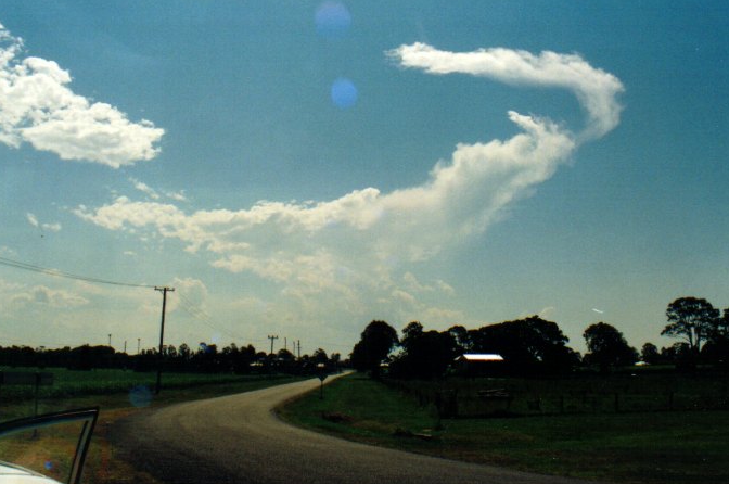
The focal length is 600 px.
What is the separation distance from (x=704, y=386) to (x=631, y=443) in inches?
1898

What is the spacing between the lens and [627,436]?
73.1 feet

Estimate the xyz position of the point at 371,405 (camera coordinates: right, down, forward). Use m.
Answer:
(0.49, 11.58, 42.40)

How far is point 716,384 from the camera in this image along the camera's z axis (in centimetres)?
6250

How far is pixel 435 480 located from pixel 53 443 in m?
11.7

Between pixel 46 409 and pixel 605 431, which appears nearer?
pixel 605 431

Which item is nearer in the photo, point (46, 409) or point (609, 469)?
point (609, 469)

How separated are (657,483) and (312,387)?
64.7 meters

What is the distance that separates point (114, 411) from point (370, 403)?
61.2 feet

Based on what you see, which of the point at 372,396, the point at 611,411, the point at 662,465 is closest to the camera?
the point at 662,465

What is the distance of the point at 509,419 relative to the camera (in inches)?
1175

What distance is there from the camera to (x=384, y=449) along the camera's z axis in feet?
60.6

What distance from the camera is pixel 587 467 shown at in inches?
604

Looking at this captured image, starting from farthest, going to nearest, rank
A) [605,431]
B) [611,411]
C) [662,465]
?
[611,411]
[605,431]
[662,465]

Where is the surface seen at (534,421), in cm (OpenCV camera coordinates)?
(809, 858, 2866)

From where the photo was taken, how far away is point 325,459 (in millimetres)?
15808

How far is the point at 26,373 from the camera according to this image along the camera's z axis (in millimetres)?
19409

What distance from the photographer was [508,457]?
17184mm

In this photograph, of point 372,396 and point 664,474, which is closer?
point 664,474

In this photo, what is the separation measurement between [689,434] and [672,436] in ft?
3.68

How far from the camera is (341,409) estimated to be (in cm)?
3800

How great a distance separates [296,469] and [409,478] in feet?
9.08

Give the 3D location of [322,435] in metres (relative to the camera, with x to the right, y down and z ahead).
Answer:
(-1.58, 7.32, 22.57)
